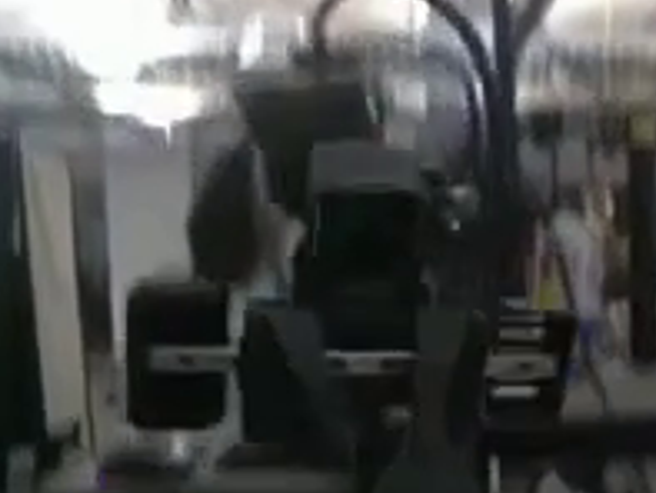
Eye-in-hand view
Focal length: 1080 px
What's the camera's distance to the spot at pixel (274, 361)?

44.0 cm

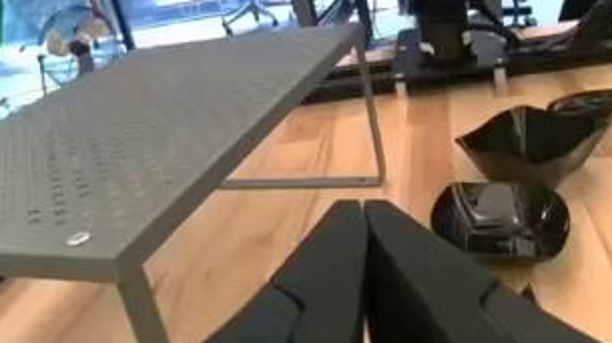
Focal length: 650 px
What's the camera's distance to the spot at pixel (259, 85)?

39.7 cm

